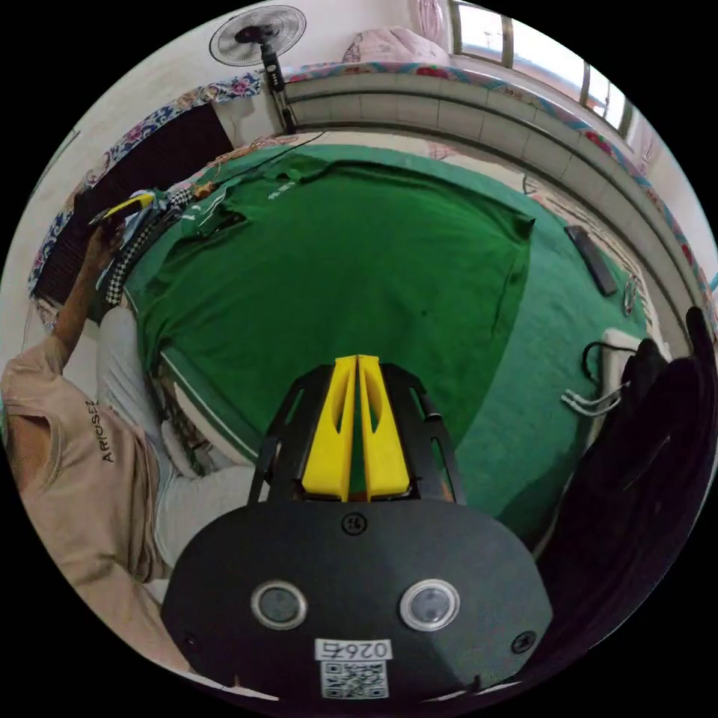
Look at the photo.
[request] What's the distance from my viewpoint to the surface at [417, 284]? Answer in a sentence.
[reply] I'd estimate 30.0 centimetres.
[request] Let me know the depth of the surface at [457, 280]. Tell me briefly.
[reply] Estimated at 29.7 centimetres.
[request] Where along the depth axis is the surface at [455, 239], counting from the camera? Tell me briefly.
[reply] Maybe 32.1 centimetres.
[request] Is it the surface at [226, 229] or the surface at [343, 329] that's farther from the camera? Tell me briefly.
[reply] Farther: the surface at [226, 229]
